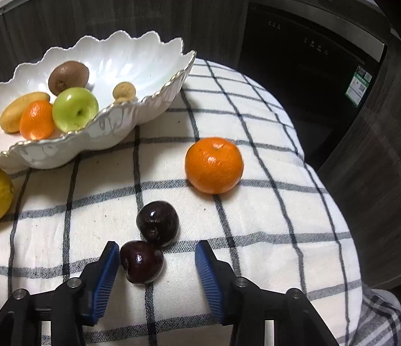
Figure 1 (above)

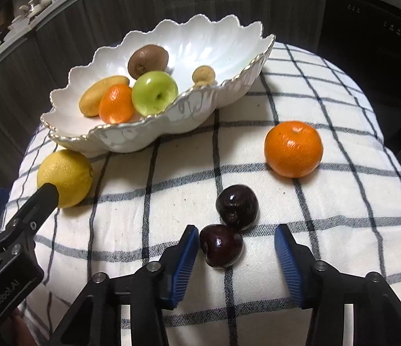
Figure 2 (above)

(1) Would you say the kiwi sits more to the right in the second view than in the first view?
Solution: yes
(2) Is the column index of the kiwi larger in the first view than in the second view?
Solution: no
